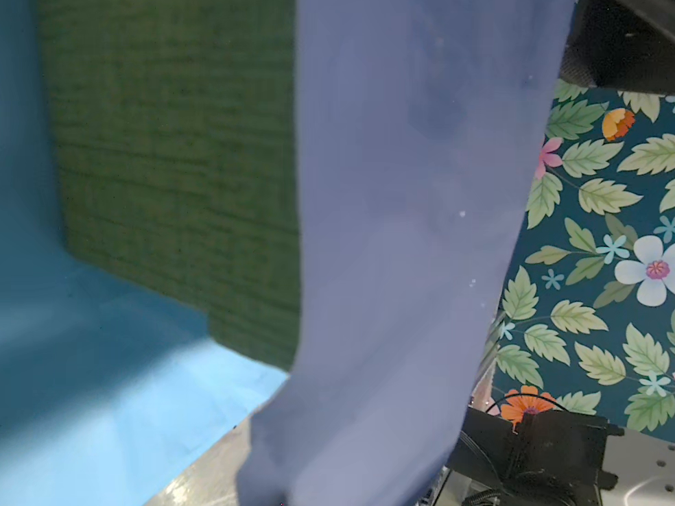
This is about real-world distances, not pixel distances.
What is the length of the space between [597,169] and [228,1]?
734 mm

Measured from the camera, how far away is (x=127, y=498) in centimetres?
12.9

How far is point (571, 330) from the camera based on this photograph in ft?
2.372

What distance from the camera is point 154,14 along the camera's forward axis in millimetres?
63

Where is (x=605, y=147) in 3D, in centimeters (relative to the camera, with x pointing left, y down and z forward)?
(-36.2, -13.4, 67.8)

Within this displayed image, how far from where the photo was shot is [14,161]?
8.4cm

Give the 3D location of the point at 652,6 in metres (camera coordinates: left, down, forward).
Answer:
(-0.077, -0.057, 0.125)

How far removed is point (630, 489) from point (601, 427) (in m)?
0.056

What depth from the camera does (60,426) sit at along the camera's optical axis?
0.346 feet

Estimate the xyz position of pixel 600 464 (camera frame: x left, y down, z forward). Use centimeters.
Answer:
(-21.2, 16.2, 39.0)

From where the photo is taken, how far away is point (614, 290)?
69.1 cm

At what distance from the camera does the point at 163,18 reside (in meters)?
0.062

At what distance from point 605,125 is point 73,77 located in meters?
0.736

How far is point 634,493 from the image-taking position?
0.367m

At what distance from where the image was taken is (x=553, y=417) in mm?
442

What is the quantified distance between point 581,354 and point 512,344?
0.311ft

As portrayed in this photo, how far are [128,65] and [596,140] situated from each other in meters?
0.733
